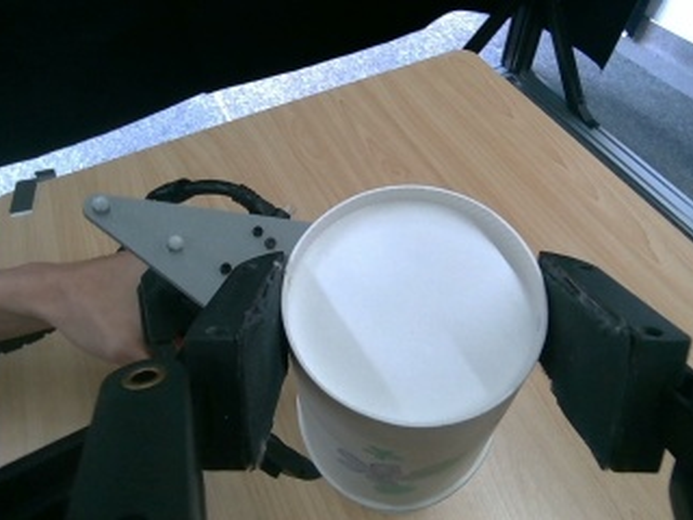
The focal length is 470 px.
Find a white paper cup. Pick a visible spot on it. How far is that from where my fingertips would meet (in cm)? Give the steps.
Where the fingertips would meet: at (406, 287), depth: about 11.2 cm
White paper cup: at (412, 297), depth: about 9.3 cm
Forward = object depth - fingertip depth = 9.3 - 11.2 = -1.9 cm
Right of the fingertips: about 0.0 cm
Down from the fingertips: about 0.1 cm
Distance = sqrt(forward^2 + right^2 + down^2) = sqrt((-1.9)^2 + 0.0^2 + 0.1^2) = 1.9 cm
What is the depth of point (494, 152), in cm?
51.2
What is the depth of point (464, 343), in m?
0.088
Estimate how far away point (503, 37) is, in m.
1.738
